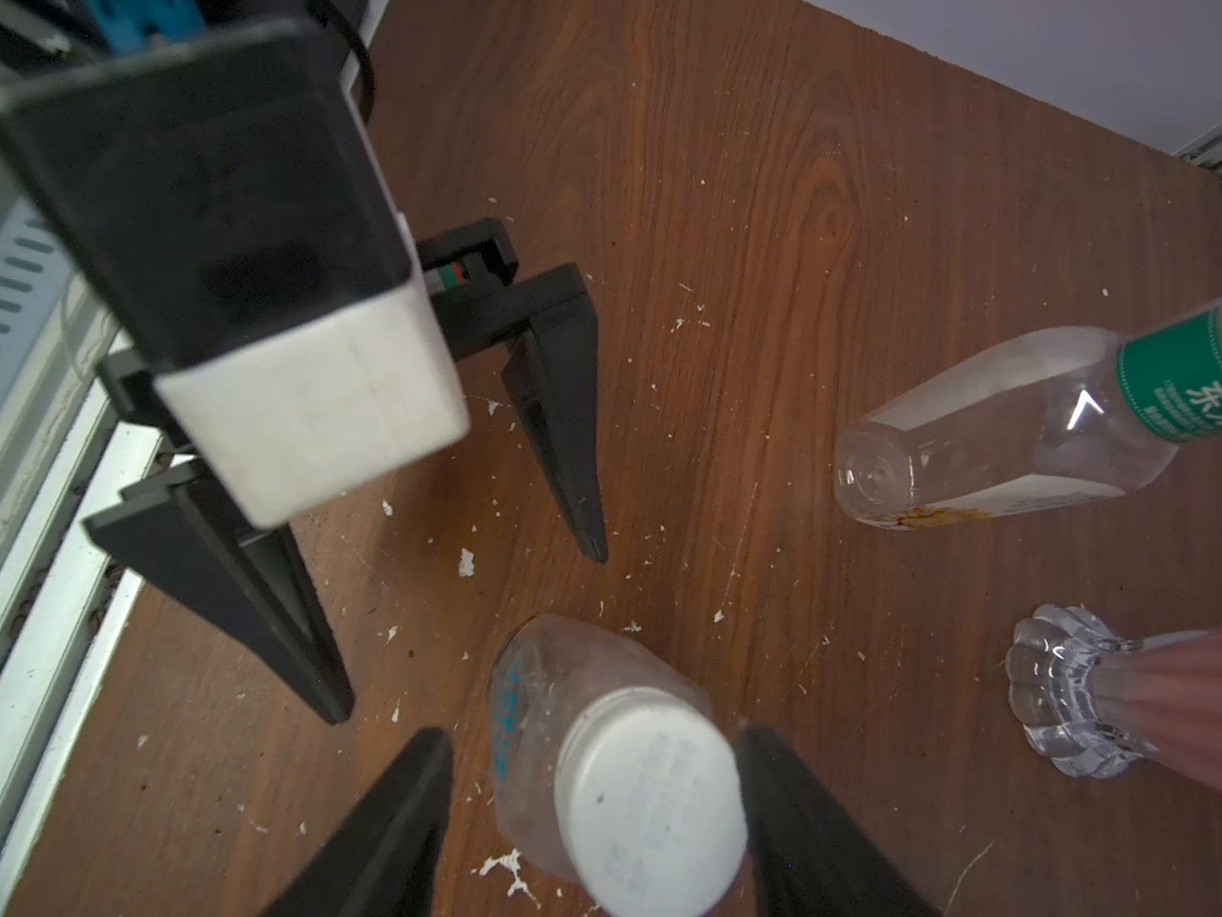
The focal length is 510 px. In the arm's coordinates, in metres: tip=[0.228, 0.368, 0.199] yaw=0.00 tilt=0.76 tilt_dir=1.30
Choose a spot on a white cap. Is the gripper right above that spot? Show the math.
White cap: at (650, 809)
Going straight down, the gripper lands at: (491, 665)
Gap right in the picture ≈ 0.020 m
Gap up in the picture ≈ -0.014 m
Picture right, in the arm's axes = (cos(yaw), sin(yaw)) = (cos(0.00), sin(0.00)) = (1.000, 0.000)
Picture up, in the arm's axes = (-sin(yaw), cos(yaw)) = (0.000, 1.000)
Move = gap right × picture right + gap up × picture up = 0.020 × (1.000, 0.000) + (-0.014) × (0.000, 1.000) = (0.020, -0.014) m
Target = tip + move = (0.228, 0.368) + (0.020, -0.014) = (0.248, 0.354) m
Length of the move = √(0.020² + (-0.014)²) = 0.024 m
Lined up (within 0.02 m)? 0.024 ≥ 0.02, so no
